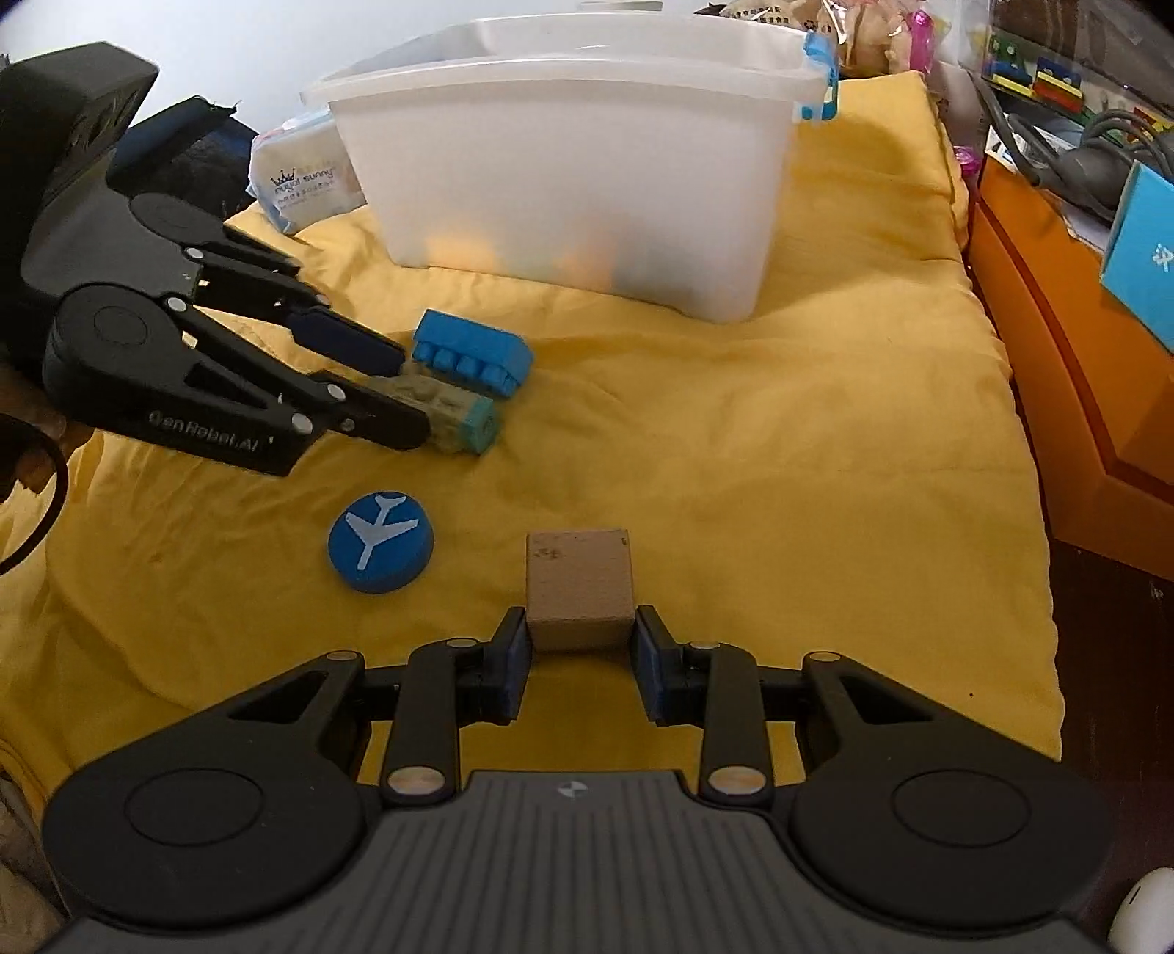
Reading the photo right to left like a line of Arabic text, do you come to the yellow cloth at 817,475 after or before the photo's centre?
before
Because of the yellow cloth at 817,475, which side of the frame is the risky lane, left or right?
right
